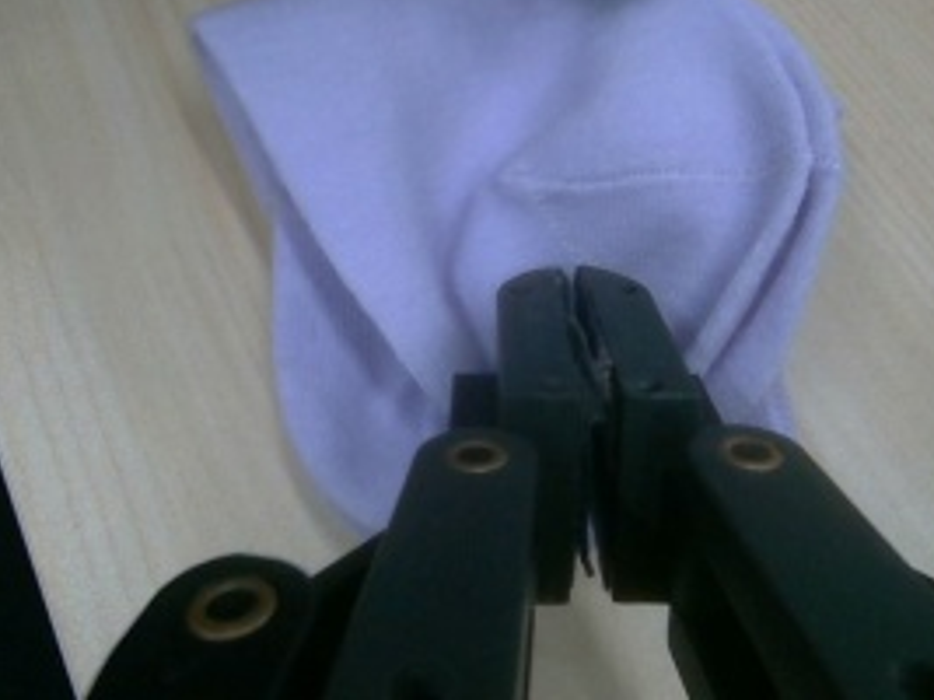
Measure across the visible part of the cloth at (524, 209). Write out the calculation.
True size ~ 7.3 cm
Edge pixels: (275, 268), (833, 138)
Size in the image = sqrt((833 - 275)**2 + (268 - 138)**2) = 573 px
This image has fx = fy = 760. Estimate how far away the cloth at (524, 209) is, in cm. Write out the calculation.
Distance from the camera = focal length * true size / size in the image = 760 * 7.3 / 573 = 9.7 cm
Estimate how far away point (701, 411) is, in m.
0.07
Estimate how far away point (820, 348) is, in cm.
12.2
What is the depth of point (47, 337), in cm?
12.2
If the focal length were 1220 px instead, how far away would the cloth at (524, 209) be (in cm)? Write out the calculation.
Distance from the camera = focal length * true size / size in the image = 1220 * 7.3 / 573 = 15.5 cm
